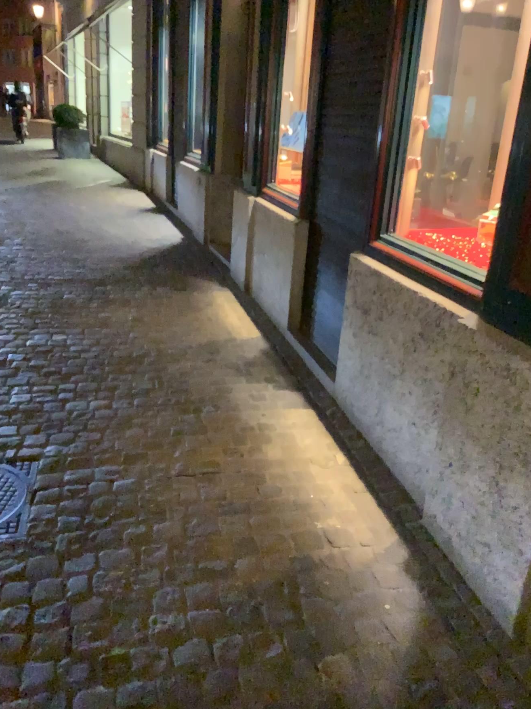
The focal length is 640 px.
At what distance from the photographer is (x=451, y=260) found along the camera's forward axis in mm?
2373

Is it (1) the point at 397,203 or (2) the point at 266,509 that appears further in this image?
(1) the point at 397,203

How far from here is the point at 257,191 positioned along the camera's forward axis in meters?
4.82

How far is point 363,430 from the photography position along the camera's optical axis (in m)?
2.90

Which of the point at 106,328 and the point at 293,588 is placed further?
the point at 106,328

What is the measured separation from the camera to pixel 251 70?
4.72 meters

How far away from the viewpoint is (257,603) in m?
1.90

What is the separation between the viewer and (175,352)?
12.3ft

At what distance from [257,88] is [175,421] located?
112 inches

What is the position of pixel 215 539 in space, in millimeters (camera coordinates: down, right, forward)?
(624, -169, 2168)

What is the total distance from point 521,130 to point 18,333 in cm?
307

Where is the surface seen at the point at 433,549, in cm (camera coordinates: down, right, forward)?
(65, 56, 217)

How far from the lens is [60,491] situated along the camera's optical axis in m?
2.37

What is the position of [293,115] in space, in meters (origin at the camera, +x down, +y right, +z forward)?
(-1.62, 0.19, 4.38)

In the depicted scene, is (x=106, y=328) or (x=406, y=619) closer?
(x=406, y=619)

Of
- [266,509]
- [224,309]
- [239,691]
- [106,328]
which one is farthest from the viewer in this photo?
[224,309]

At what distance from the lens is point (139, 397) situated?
10.4 ft

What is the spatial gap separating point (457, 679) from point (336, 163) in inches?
102

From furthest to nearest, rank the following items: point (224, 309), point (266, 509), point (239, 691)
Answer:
1. point (224, 309)
2. point (266, 509)
3. point (239, 691)

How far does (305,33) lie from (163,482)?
9.03 ft

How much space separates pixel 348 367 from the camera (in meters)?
3.09

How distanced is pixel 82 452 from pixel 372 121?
1959mm

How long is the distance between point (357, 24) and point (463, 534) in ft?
7.64
